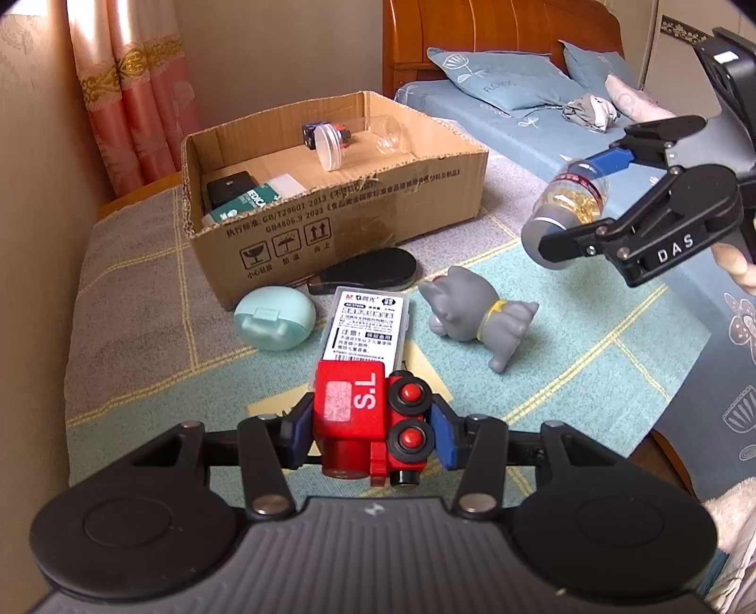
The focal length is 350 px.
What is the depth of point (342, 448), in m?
0.126
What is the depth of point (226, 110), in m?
1.015
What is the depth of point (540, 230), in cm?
19.2
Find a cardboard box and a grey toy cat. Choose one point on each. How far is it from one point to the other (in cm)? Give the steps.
Cardboard box: pixel (379, 201), depth ≈ 25.7 cm
Grey toy cat: pixel (468, 310), depth ≈ 21.5 cm
Offset in the image plane ≈ 10.0 cm
Depth offset = 25.7 - 21.5 = 4.2 cm
Straight-line distance = √(offset in the image plane² + depth offset²) = √(10.0² + 4.2²) = 10.8 cm
